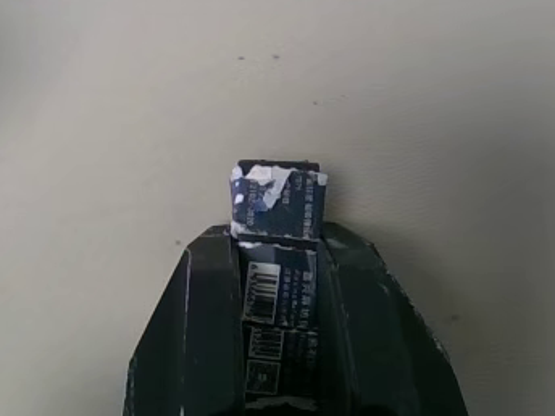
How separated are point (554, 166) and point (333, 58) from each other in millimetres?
49

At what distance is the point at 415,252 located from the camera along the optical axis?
128 millimetres

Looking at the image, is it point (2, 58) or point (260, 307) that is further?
point (2, 58)

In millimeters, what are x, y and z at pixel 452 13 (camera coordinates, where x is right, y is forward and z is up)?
(37, 138, 41)

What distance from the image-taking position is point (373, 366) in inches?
3.34

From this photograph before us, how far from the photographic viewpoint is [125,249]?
127 millimetres

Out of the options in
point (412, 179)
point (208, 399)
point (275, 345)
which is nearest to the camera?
point (208, 399)

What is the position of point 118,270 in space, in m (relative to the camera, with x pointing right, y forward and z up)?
(-0.032, 0.126, -0.012)

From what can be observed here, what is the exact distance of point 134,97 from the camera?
0.436 ft

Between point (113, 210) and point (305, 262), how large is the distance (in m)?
0.042

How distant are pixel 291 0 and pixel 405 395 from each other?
9.0cm

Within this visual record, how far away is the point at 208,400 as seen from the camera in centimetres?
7.9

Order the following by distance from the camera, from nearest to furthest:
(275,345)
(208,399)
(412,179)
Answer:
(208,399), (275,345), (412,179)

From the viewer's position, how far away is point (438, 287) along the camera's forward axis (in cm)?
12.7

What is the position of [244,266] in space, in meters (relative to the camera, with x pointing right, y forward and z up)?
(-0.006, 0.112, -0.010)

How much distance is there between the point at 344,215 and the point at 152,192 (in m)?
0.039

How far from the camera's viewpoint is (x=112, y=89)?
13.3 cm

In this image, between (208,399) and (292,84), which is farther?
(292,84)

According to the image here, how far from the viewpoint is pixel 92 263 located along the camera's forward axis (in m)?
0.126

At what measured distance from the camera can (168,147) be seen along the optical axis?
0.430ft

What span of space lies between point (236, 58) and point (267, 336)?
2.35 inches

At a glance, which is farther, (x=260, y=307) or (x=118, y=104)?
(x=118, y=104)

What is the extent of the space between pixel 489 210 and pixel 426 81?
29 millimetres
